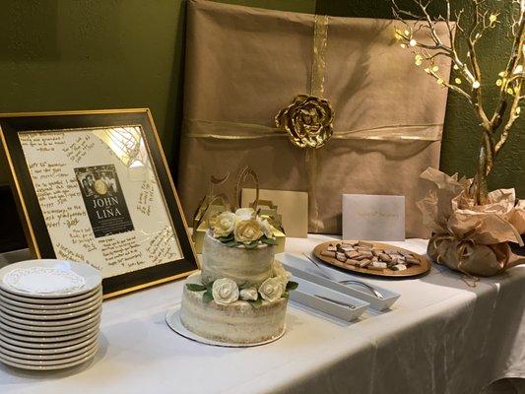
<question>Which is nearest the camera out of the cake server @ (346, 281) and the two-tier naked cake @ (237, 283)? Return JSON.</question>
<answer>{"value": "two-tier naked cake"}</answer>
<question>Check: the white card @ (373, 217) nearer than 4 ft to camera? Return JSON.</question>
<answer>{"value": false}</answer>
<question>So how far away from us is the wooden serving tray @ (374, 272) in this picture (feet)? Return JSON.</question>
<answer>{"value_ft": 8.5}</answer>
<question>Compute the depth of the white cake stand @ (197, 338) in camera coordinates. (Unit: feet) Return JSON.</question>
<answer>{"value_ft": 7.1}</answer>
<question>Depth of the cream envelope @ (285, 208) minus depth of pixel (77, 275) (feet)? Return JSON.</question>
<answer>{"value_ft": 2.7}</answer>
